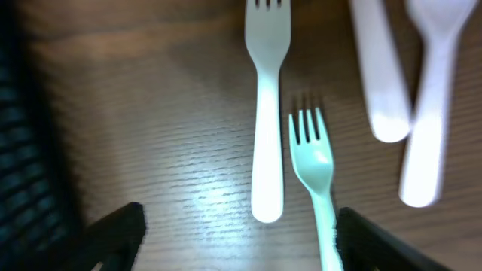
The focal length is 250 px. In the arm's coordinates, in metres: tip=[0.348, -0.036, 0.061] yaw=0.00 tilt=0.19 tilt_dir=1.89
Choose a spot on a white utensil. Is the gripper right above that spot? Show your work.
White utensil: pixel (387, 100)
Where the gripper would land: (245, 159)
Offset right in the image ≈ 0.085 m
Offset up in the image ≈ 0.041 m
Image right, in the arm's axes = (cos(yaw), sin(yaw)) = (cos(0.00), sin(0.00)) = (1.000, 0.000)
Image up, in the arm's axes = (-sin(yaw), cos(yaw)) = (0.000, 1.000)
Move = offset right · image right + offset up · image up = 0.085 · (1.000, 0.000) + 0.041 · (0.000, 1.000) = (0.085, 0.041) m
New position = tip + move = (0.348, -0.036) + (0.085, 0.041) = (0.433, 0.005) m
Length of the move = √(0.085² + 0.041²) = 0.094 m
Lined up (within 0.02 m)? 0.094 ≥ 0.02, so no
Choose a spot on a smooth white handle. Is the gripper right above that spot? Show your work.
Smooth white handle: pixel (266, 181)
Where the gripper would land: (245, 159)
Offset right in the image ≈ 0.015 m
Offset up in the image ≈ -0.016 m
Image right, in the arm's axes = (cos(yaw), sin(yaw)) = (cos(0.00), sin(0.00)) = (1.000, 0.000)
Image up, in the arm's axes = (-sin(yaw), cos(yaw)) = (0.000, 1.000)
Move = offset right · image right + offset up · image up = 0.015 · (1.000, 0.000) + (-0.016) · (0.000, 1.000) = (0.015, -0.016) m
New position = tip + move = (0.348, -0.036) + (0.015, -0.016) = (0.363, -0.052) m
Length of the move = √(0.015² + (-0.016)²) = 0.022 m
Lined up (within 0.02 m)? 0.022 ≥ 0.02, so no
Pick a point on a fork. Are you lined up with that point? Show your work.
Fork: pixel (268, 13)
Where the gripper would land: (245, 159)
Offset right in the image ≈ 0.012 m
Offset up in the image ≈ 0.090 m
Image right, in the arm's axes = (cos(yaw), sin(yaw)) = (cos(0.00), sin(0.00)) = (1.000, 0.000)
Image up, in the arm's axes = (-sin(yaw), cos(yaw)) = (0.000, 1.000)
Move = offset right · image right + offset up · image up = 0.012 · (1.000, 0.000) + 0.090 · (0.000, 1.000) = (0.012, 0.090) m
New position = tip + move = (0.348, -0.036) + (0.012, 0.090) = (0.360, 0.054) m
Length of the move = √(0.012² + 0.090²) = 0.091 m
Lined up (within 0.02 m)? 0.091 ≥ 0.02, so no
